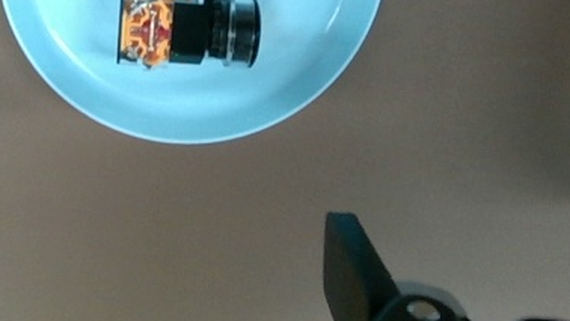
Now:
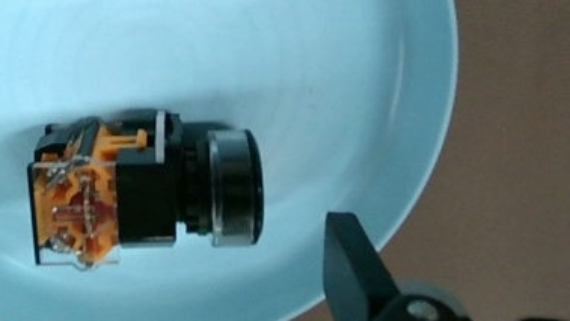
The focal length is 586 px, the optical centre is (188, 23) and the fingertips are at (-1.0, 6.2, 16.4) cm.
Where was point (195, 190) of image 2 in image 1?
[219, 27]
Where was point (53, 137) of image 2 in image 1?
out of view
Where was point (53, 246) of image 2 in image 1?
[128, 53]
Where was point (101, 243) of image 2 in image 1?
[158, 54]
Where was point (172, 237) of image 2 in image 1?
[200, 58]
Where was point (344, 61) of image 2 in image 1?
out of view
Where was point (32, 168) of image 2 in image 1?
out of view
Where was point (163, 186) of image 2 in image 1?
[201, 19]
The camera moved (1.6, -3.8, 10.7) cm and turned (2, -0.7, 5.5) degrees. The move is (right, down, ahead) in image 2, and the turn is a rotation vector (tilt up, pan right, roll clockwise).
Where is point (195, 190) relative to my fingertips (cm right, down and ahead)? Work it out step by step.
Match in image 1: (219, 27)
Lens distortion: small
Without the rotation = (219, 27) rotated by (-2, 0.7, -5.5) degrees = (227, 44)
Disparity in y = 44 - 190 = -146 px
Pixels from centre = 44 - 23 = 21 px
Depth = (focal length * move down - pixels from centre * move ahead) / disparity = (586 * (-3.8) - 21 * 10.7) / (-146) = (-2226.8 - 224.7) / (-146) = -2451.5 / (-146) = 16.8 cm
Right of the camera = (x - centre x) * depth / focal length = (195 - 188) * 16.8 / 586 = 0.2 cm
Down from the camera = (y - centre y) * depth / focal length = (190 - 23) * 16.8 / 586 = 4.8 cm
From the fingertips = (right, down, depth) - fingertips = (0.2, 4.8, 16.8) - (-1.0, 6.2, 16.4) = (1.2, -1.4, 0.4) cm
Would the fingertips close on that exact spot? maybe
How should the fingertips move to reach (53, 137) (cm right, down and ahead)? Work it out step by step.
Match in image 1: out of view, so can't triangulate
Depth by eye ≈ 17.6 cm
Right of the camera = (x - centre x) * depth / focal length = (53 - 188) * 17.6 / 586 = -4.1 cm
Down from the camera = (y - centre y) * depth / focal length = (137 - 23) * 17.6 / 586 = 3.4 cm
From the fingertips = (right, down, depth) - fingertips = (-4.1, 3.4, 17.6) - (-1.0, 6.2, 16.4) = (-3.1, -2.8, 1.2) cm
Would the fingertips close on that exact spot? no
